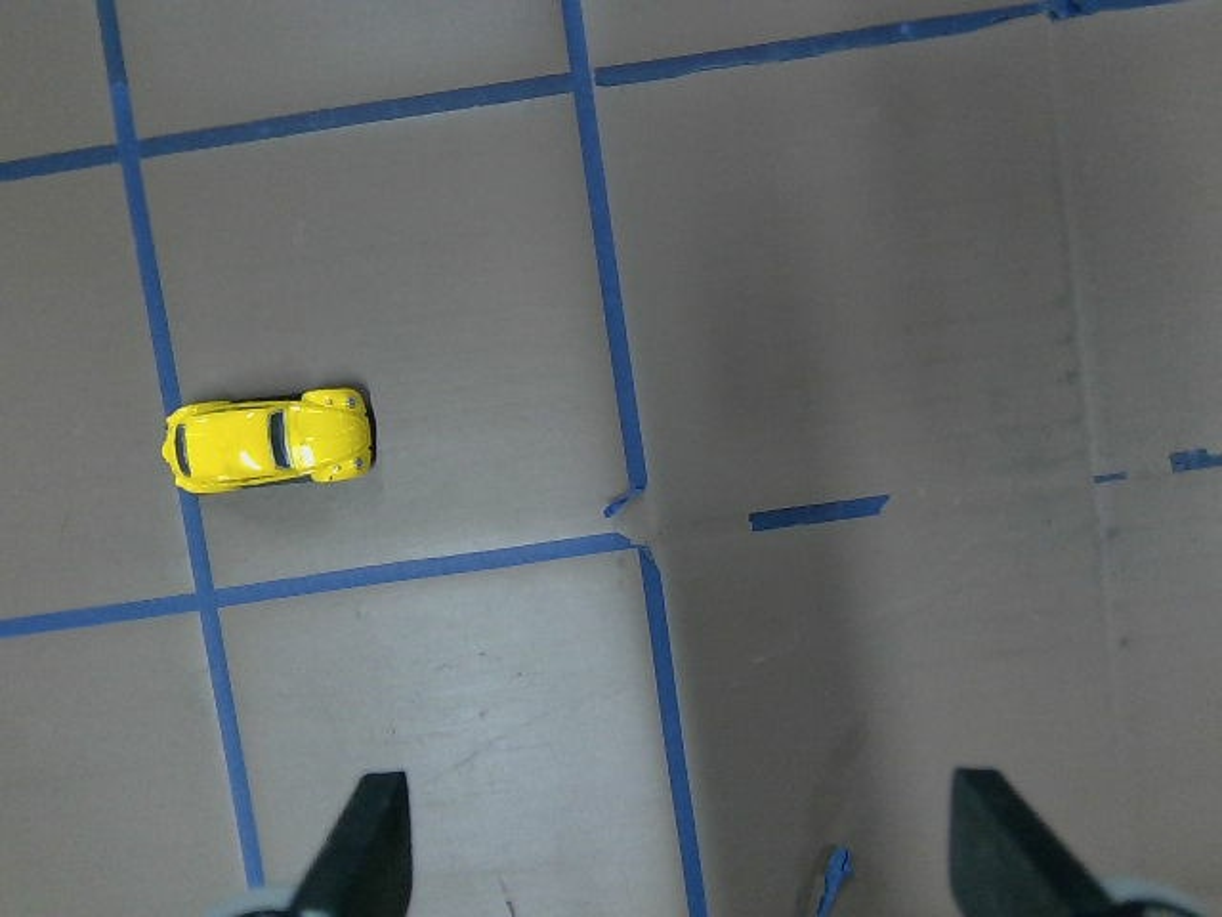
Question: Planning a pinch grasp on the yellow beetle car located at (222, 447): how wide is it, in centimetres?
Answer: approximately 4.1 cm

Question: What is the maximum extent of the yellow beetle car located at (222, 447), in centimetres?
Answer: approximately 10.8 cm

